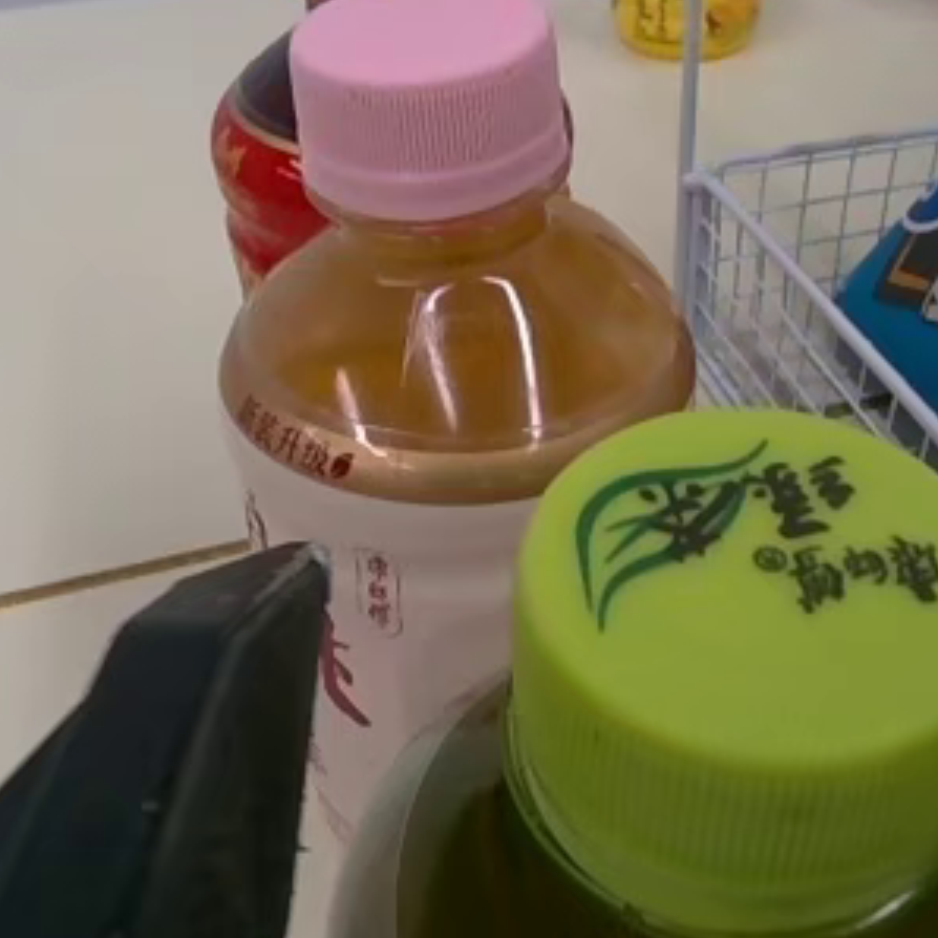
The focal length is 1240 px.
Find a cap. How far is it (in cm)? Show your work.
Position in the image: (766, 612)
Endpoints: (744, 936), (778, 414)
Size in the image = √((778 - 744)² + (936 - 414)²) = 523 px
True size ≈ 3.3 cm
Depth = focal length · true size / size in the image = 1240 · 3.3 / 523 = 7.8 cm
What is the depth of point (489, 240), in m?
0.14
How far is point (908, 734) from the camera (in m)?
0.06
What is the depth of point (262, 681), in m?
0.08
